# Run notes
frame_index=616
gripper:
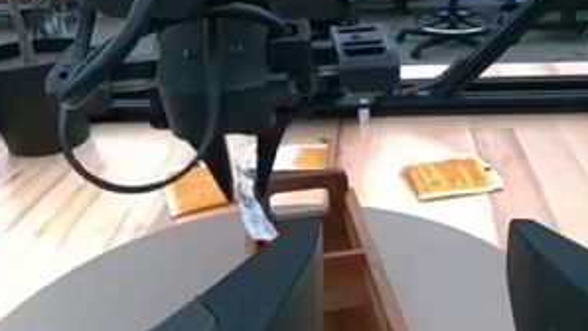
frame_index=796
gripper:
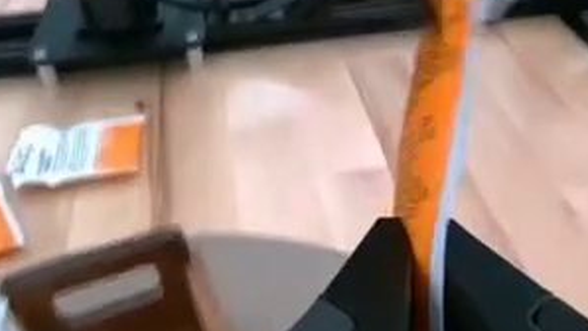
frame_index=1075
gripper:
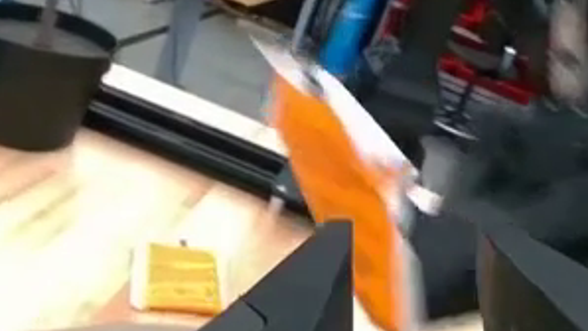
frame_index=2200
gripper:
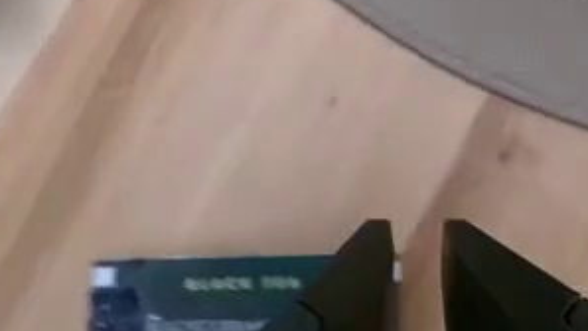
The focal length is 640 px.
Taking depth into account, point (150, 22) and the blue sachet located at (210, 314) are 6.6cm apart.
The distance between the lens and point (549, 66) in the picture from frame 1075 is 19.9cm.
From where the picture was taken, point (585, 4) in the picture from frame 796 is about 51.0cm away.
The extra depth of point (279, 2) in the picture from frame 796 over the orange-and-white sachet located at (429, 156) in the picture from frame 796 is 42.0cm.
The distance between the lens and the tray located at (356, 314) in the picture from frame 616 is 39.0cm.
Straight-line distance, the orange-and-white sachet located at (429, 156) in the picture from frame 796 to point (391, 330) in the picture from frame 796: 3.8cm.
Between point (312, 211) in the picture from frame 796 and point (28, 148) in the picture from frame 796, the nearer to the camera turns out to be point (312, 211) in the picture from frame 796.
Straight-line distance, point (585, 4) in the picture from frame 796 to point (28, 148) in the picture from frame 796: 43.9cm.
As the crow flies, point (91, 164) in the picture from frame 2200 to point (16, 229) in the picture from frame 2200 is 2.1cm.
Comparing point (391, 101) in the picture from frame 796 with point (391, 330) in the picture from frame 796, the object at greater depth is point (391, 101) in the picture from frame 796.
